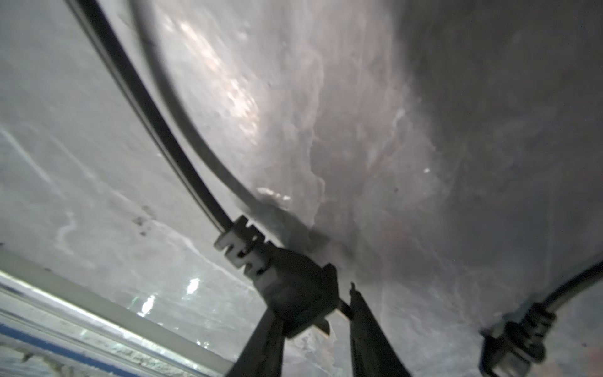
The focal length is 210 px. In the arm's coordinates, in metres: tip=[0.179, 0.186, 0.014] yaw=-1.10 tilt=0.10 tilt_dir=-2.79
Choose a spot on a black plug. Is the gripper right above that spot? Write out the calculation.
Black plug: at (509, 352)
Where the gripper would land: (312, 284)
Offset right in the picture ≈ 0.100 m
Offset up in the picture ≈ -0.031 m
Picture right, in the arm's axes = (cos(yaw), sin(yaw)) = (cos(-1.10), sin(-1.10)) = (0.454, -0.891)
Picture up, in the arm's axes = (-sin(yaw), cos(yaw)) = (0.891, 0.454)
Move = offset right × picture right + offset up × picture up = 0.100 × (0.454, -0.891) + (-0.031) × (0.891, 0.454) = (0.018, -0.103) m
Goal = tip + move = (0.179, 0.186) + (0.018, -0.103) = (0.197, 0.083) m
Length of the move = √(0.018² + (-0.103)²) = 0.105 m
Lined up (within 0.02 m)? 0.105 ≥ 0.02, so no
